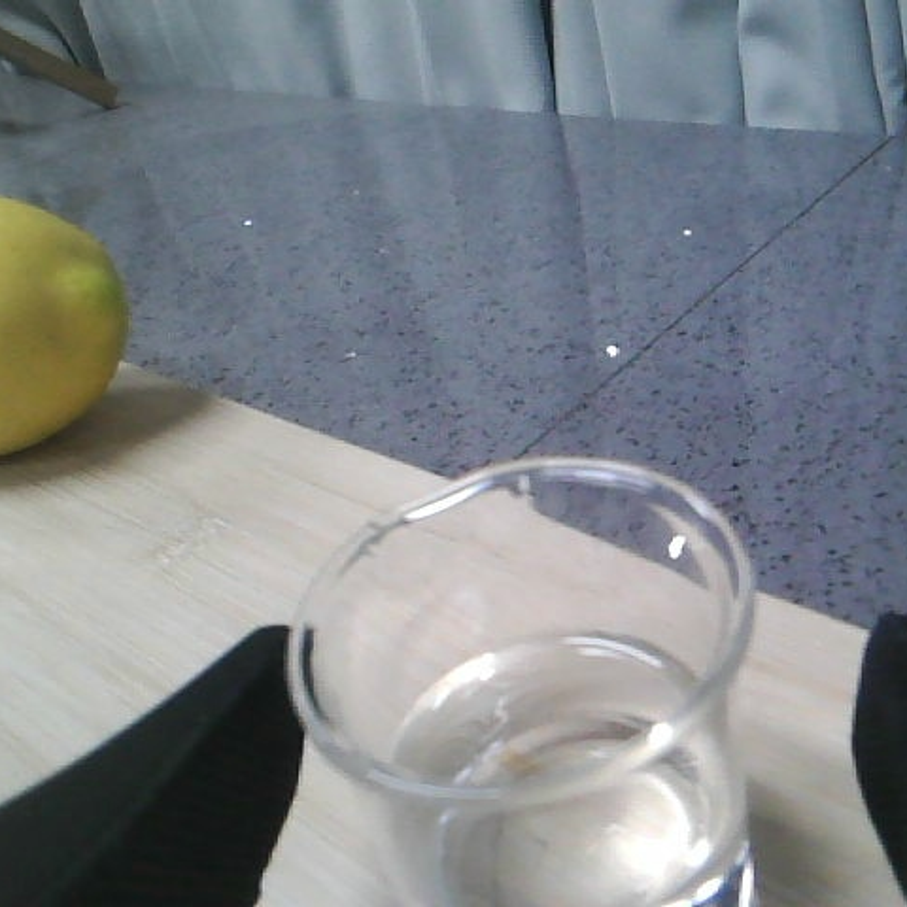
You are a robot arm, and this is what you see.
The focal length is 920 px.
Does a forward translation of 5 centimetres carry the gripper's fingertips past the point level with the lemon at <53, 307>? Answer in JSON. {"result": false}
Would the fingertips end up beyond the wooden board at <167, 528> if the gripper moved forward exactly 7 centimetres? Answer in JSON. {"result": false}
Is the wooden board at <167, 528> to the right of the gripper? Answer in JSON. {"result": false}
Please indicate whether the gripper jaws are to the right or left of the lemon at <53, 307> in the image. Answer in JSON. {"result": "right"}
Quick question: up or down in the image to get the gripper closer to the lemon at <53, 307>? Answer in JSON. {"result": "up"}
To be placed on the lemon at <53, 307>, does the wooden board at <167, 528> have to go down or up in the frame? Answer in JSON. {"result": "up"}
